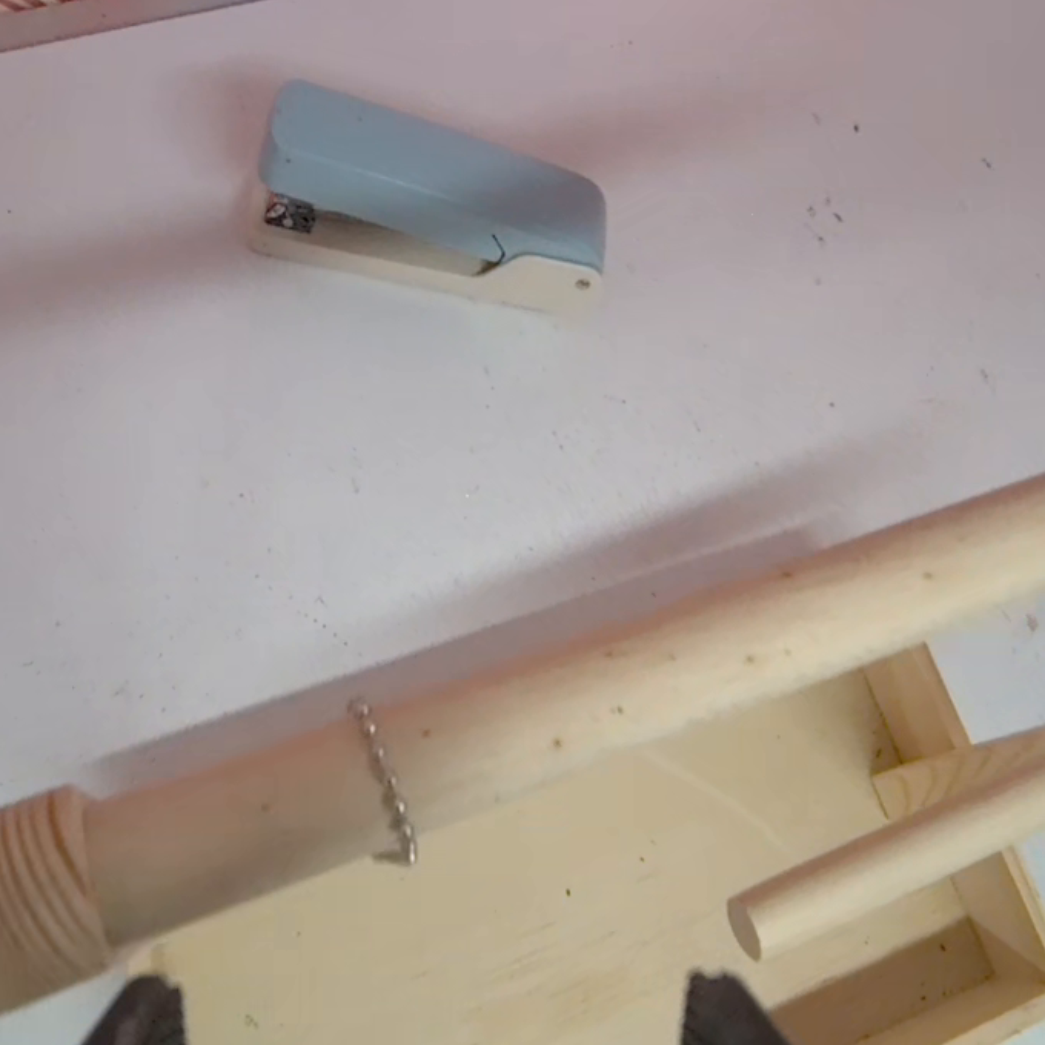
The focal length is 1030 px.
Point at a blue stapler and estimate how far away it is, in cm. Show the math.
Pixel: (395, 197)
Edges: (262, 162), (602, 236)
Apparent span = √((602 - 262)² + (236 - 162)²) = 348 px
Actual span ≈ 14.1 cm
Distance = focal length × actual span / apparent span = 1030 × 14.1 / 348 = 41.7 cm
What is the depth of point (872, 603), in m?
0.16
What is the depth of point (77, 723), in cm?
36.8
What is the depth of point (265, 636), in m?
0.39
